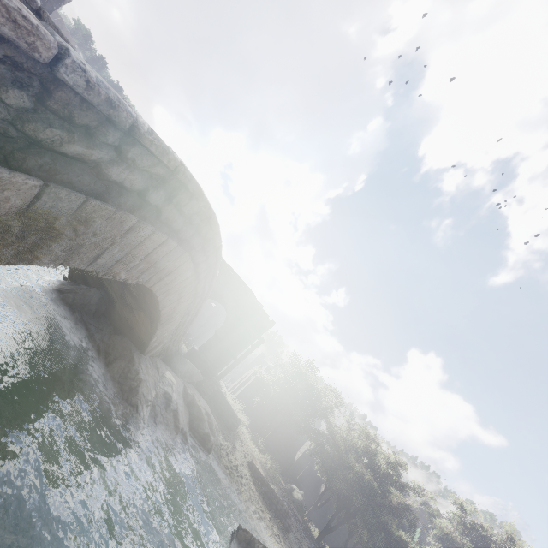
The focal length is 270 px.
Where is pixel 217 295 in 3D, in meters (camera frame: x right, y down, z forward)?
(-4.16, 1.62, 20.33)

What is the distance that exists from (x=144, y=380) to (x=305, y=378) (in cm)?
1987

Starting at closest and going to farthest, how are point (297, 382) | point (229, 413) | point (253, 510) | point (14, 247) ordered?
1. point (14, 247)
2. point (253, 510)
3. point (229, 413)
4. point (297, 382)

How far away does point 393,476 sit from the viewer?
19.3m

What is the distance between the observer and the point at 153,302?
6.52 m

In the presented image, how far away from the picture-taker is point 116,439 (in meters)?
7.02

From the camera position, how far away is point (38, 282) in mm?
8812

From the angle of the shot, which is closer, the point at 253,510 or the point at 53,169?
the point at 53,169

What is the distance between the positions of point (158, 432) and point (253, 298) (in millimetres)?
11838

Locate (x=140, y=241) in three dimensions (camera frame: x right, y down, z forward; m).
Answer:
(-1.75, -0.43, 3.60)

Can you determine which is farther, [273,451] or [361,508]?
[273,451]

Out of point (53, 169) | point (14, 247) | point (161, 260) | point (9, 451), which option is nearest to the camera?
point (53, 169)

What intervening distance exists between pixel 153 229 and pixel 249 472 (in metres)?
16.0

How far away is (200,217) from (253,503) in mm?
15469

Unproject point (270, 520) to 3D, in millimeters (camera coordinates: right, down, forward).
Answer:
(-197, 12585, 14008)

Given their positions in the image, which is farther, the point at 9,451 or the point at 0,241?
the point at 9,451

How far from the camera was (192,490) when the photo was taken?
970 centimetres

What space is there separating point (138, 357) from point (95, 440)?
85.1 inches

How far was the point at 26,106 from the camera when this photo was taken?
170 cm

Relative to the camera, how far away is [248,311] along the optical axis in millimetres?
19422

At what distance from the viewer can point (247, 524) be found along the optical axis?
480 inches

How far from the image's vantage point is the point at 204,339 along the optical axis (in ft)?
229

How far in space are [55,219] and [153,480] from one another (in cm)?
904
